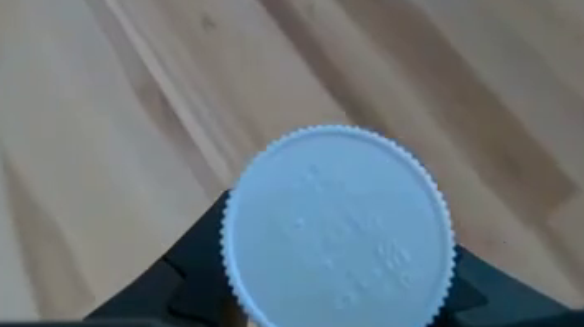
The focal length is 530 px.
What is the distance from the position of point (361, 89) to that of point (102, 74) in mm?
167

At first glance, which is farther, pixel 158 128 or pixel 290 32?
pixel 290 32

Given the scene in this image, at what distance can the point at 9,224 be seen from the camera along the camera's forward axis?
0.996 ft

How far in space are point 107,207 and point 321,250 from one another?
0.892ft

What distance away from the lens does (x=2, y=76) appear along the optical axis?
13.09 inches

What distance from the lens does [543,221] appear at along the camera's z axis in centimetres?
31.7

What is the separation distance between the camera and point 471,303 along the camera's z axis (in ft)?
0.215

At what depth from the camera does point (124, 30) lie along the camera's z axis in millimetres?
346

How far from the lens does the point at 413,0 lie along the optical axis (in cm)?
36.0

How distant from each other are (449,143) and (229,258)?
0.287m

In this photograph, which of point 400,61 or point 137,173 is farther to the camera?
point 400,61

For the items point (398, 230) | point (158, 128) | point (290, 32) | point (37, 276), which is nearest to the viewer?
point (398, 230)

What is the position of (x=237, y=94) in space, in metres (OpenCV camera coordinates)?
(-0.035, -0.044, 0.334)

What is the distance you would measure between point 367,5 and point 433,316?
0.321 meters

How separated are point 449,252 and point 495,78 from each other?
309 mm

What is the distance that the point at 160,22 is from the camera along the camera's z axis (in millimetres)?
348

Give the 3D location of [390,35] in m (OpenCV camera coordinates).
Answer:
(0.065, -0.085, 0.351)

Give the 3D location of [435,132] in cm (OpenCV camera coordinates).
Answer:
(8.6, -2.0, 33.1)

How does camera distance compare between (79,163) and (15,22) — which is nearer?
(79,163)

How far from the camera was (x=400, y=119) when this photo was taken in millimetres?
333

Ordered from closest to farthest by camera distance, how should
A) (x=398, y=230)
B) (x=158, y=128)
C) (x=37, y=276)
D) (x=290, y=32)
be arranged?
(x=398, y=230) < (x=37, y=276) < (x=158, y=128) < (x=290, y=32)

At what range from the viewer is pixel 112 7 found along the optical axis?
35.1cm

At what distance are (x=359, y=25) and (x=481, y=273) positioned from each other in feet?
0.982
